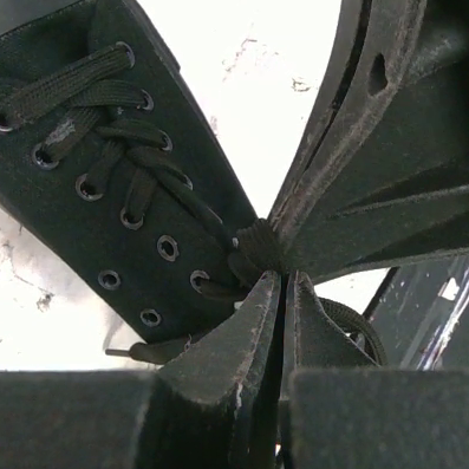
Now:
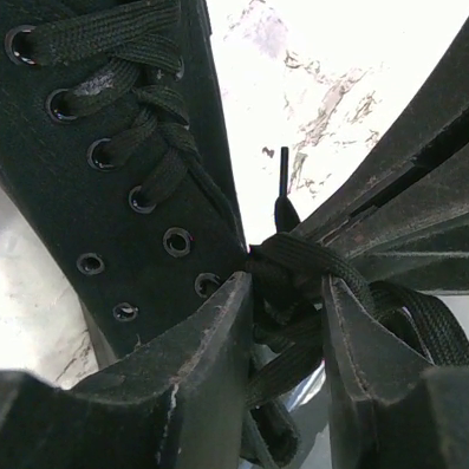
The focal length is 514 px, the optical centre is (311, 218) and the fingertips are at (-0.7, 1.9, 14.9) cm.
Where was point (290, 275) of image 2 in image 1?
[259, 263]
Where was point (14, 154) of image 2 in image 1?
[23, 202]
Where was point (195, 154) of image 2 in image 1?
[168, 168]
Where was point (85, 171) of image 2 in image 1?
[79, 204]
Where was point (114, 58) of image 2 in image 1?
[71, 108]
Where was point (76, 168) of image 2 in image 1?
[71, 203]
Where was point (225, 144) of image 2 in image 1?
[219, 155]
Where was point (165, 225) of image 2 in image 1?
[155, 235]
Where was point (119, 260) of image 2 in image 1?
[130, 273]
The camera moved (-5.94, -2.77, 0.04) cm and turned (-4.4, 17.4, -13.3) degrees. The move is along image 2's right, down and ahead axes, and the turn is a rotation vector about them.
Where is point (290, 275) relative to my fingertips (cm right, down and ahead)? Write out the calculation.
In image 1: (259, 263)
Lens distortion: small
Without the rotation = (259, 263) rotated by (4.4, -17.4, 13.3) degrees = (87, 192)
Disparity in x = 87 - 290 = -203 px
Pixels from centre = 87 - 311 = -224 px
Depth = (focal length * move right - pixels from centre * move ahead) / disparity = (514 * (-5.94) - (-224) * 0.04) / (-203) = (-3053.16 - (-8.96)) / (-203) = -3044.2 / (-203) = 15.0 cm
Right of the camera = (x - centre x) * depth / focal length = (290 - 311) * 15.0 / 514 = -0.6 cm
Down from the camera = (y - centre y) * depth / focal length = (275 - 218) * 15.0 / 514 = 1.7 cm
Offset = (right, down, depth) - fingertips = (-0.6, 1.7, 15.0) - (-0.7, 1.9, 14.9) = (0.1, -0.2, 0.1) cm
Between the fingers? yes
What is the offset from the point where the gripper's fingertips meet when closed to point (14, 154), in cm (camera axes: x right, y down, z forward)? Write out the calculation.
In image 1: (23, 202)
Lens distortion: small
Without the rotation = (23, 202) rotated by (4.4, -17.4, 13.3) degrees = (-216, 46)
Disparity in x = -216 - 14 = -230 px
Pixels from centre = -216 - 311 = -527 px
Depth = (focal length * move right - pixels from centre * move ahead) / disparity = (514 * (-5.94) - (-527) * 0.04) / (-230) = (-3053.16 - (-21.08)) / (-230) = -3032.08 / (-230) = 13.2 cm
Right of the camera = (x - centre x) * depth / focal length = (14 - 311) * 13.2 / 514 = -7.6 cm
Down from the camera = (y - centre y) * depth / focal length = (154 - 218) * 13.2 / 514 = -1.6 cm
Offset = (right, down, depth) - fingertips = (-7.6, -1.6, 13.2) - (-0.7, 1.9, 14.9) = (-6.9, -3.5, -1.7) cm
Between the fingers? no
